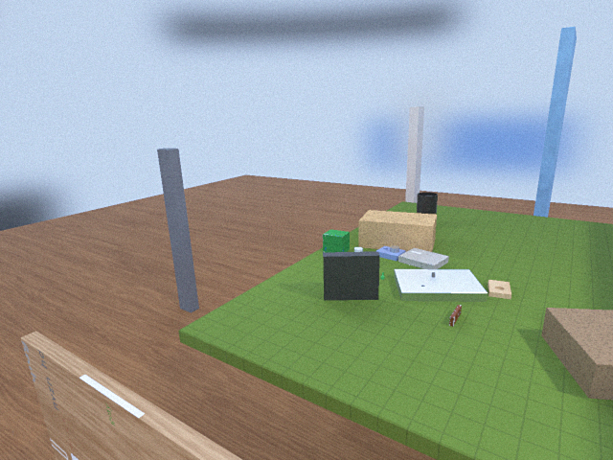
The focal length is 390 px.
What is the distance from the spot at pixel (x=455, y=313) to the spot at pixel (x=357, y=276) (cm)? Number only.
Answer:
20.6
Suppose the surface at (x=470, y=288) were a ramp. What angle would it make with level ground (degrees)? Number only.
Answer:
2
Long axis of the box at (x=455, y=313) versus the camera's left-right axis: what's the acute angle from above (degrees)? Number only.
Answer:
55
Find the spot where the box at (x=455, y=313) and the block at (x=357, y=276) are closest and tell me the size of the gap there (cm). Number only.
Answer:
15.8
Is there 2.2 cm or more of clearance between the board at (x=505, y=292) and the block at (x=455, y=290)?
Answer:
No.
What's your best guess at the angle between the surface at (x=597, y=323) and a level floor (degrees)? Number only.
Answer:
0
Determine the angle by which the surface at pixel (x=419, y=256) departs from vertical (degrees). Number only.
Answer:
88
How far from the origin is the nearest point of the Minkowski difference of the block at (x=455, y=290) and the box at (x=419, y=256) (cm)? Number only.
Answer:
3.2
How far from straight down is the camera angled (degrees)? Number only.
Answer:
72
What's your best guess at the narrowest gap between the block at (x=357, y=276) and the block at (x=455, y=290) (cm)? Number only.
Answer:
4.8
